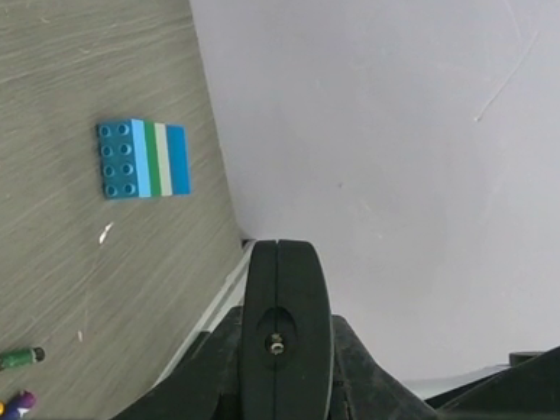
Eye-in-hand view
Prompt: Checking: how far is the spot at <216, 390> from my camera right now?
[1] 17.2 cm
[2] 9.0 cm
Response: 2

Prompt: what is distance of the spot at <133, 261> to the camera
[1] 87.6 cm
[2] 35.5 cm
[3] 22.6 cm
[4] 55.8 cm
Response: 4

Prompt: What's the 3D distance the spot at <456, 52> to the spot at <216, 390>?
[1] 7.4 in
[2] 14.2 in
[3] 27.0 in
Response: 3

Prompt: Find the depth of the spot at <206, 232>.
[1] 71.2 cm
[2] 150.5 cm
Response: 1

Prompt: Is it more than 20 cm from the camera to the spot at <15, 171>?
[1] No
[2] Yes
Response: 2

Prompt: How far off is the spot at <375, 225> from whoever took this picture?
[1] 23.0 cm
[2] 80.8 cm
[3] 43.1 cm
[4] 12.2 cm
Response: 2

